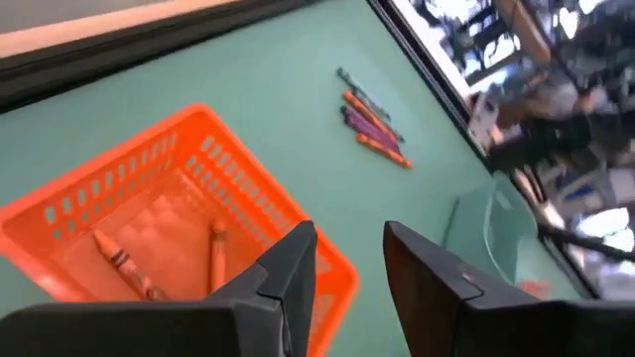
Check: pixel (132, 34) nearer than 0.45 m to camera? yes
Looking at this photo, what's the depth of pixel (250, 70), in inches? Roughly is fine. roughly 12 in
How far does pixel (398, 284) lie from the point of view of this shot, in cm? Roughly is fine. roughly 9 cm
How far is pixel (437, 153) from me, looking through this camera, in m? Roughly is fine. roughly 0.46 m
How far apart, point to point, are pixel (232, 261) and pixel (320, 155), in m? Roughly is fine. roughly 0.14 m
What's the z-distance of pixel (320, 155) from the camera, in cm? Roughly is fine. roughly 32 cm
